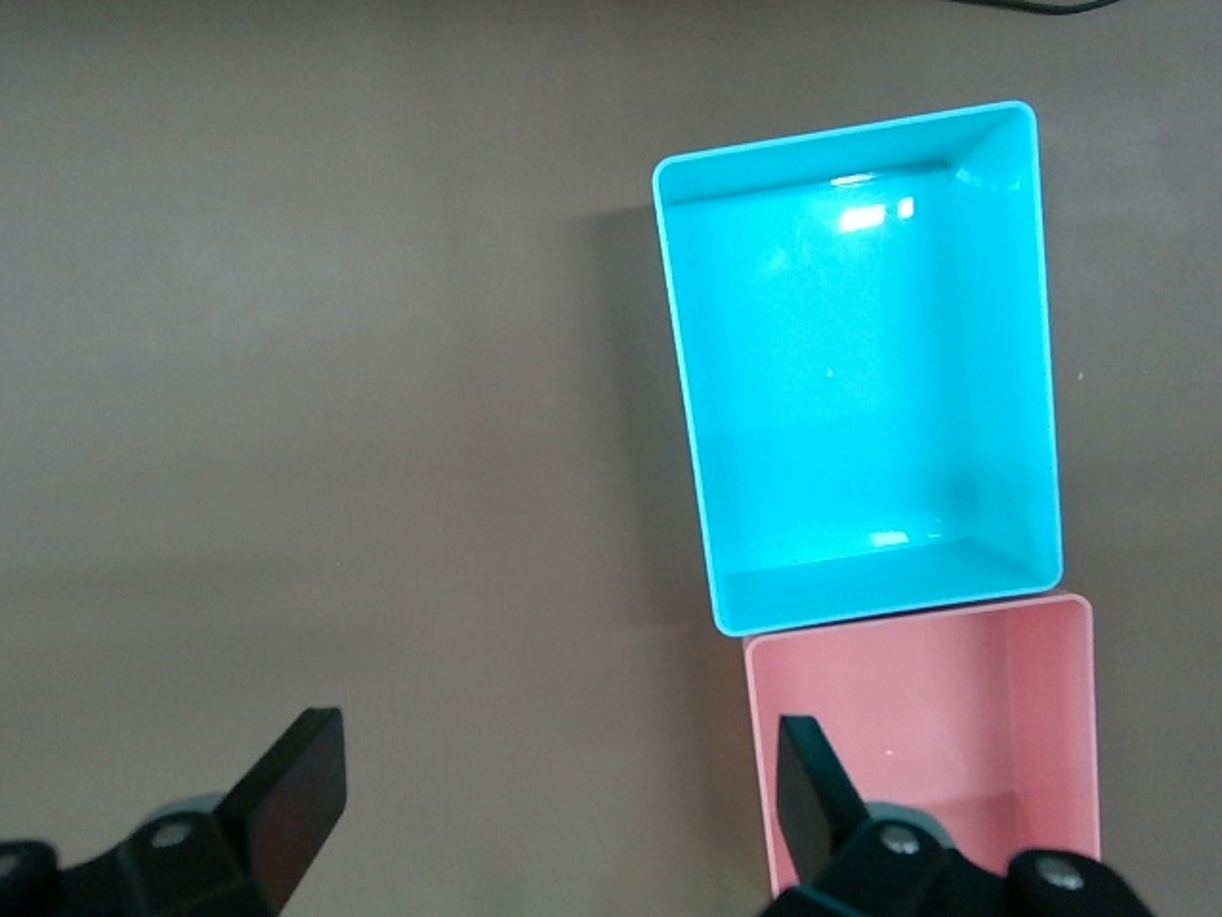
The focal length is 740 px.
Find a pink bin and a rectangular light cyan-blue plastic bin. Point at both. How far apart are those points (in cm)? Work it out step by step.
Pink bin: pixel (957, 715), depth ≈ 61.1 cm
Rectangular light cyan-blue plastic bin: pixel (854, 268), depth ≈ 56.4 cm
Difference across the image ≈ 37.3 cm
Depth difference = 61.1 − 56.4 = 4.7 cm
Distance = √(difference across the image² + depth difference²) = √(37.3² + 4.7²) = 37.6 cm
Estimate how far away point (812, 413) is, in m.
0.58
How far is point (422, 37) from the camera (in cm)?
54.2
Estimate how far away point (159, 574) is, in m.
0.61
